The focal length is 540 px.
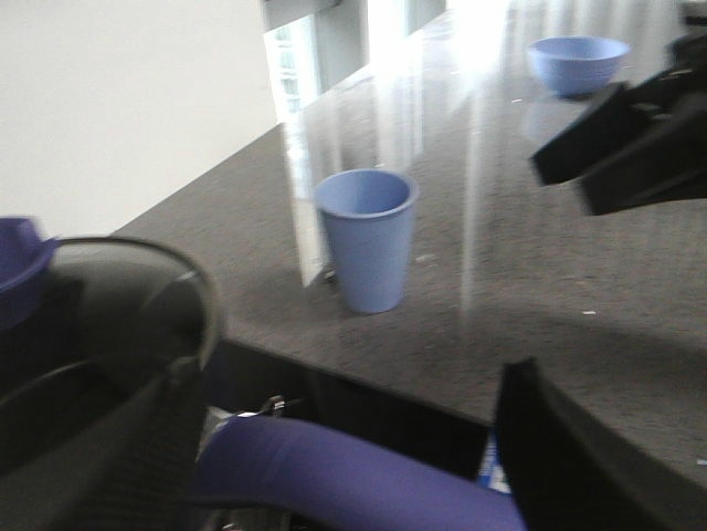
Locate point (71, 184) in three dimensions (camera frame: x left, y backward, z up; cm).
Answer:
(27.7, -53.8, 5.8)

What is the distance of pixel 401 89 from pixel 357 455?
2.863 feet

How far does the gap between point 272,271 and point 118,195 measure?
204 mm

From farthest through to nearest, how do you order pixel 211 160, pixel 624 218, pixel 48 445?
pixel 211 160
pixel 624 218
pixel 48 445

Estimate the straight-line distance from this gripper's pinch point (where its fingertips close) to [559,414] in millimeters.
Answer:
44

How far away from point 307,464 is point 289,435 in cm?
1.4

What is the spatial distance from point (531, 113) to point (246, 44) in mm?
434

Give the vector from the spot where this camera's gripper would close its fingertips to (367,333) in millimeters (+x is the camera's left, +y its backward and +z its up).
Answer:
(-11, -331, -41)

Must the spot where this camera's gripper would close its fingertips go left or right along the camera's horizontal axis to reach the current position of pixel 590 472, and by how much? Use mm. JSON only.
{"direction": "right", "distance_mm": 32}

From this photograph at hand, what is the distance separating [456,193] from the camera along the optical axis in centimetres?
64.4

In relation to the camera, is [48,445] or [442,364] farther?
[442,364]

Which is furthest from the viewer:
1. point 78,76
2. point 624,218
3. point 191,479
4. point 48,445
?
point 624,218

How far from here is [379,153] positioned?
748mm

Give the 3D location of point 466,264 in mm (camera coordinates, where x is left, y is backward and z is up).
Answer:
(-108, -520, -20)

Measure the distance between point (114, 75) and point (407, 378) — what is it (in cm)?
42.0

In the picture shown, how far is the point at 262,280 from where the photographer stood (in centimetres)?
52.1

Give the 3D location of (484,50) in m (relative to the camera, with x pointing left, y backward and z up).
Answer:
(-0.274, -1.154, 0.406)

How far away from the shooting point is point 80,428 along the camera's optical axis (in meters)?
0.196

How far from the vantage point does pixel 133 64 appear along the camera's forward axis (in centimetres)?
57.7

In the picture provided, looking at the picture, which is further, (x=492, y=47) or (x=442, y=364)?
(x=492, y=47)

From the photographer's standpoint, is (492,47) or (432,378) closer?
(432,378)

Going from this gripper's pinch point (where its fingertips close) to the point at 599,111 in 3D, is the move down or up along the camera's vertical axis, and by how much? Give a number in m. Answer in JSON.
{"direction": "up", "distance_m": 0.110}

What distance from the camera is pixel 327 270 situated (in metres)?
0.528

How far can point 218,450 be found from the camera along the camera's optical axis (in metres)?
0.087

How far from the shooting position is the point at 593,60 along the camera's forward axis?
831 mm

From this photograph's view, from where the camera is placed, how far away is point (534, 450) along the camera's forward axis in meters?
0.080

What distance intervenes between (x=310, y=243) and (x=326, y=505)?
41.0 cm
